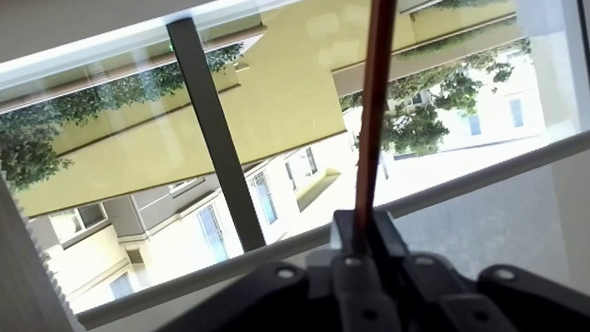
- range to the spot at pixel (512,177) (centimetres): 105.2
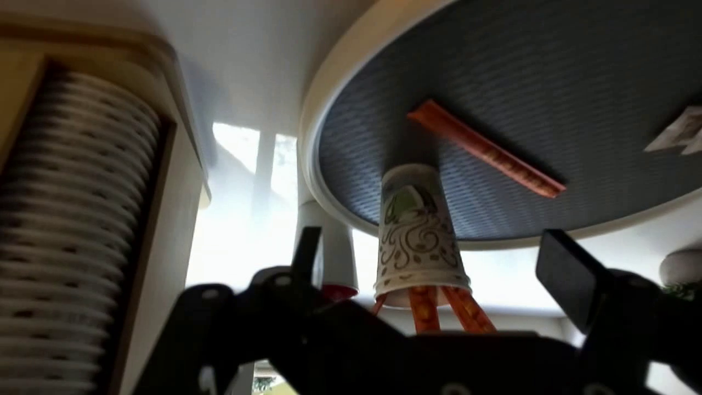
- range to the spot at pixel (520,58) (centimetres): 27.8
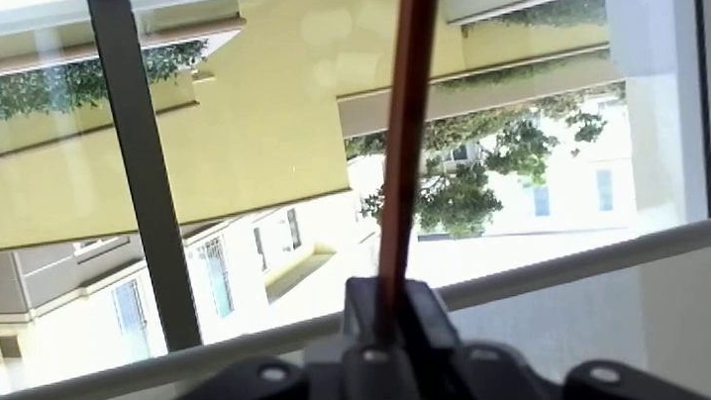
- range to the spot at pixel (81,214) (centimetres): 96.3
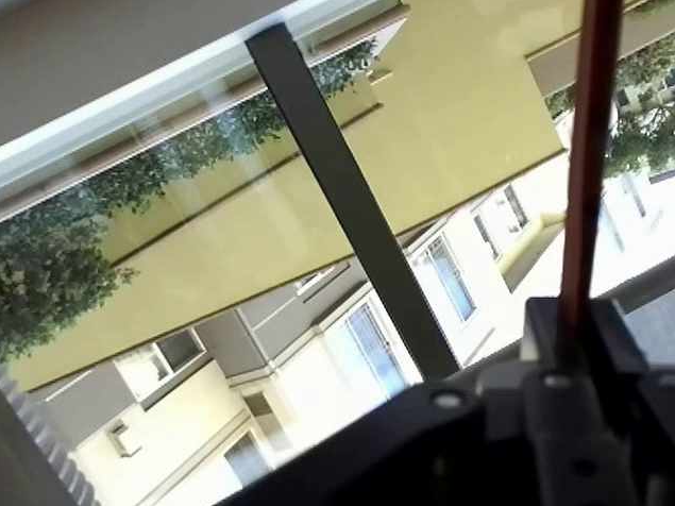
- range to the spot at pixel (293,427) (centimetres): 105.8
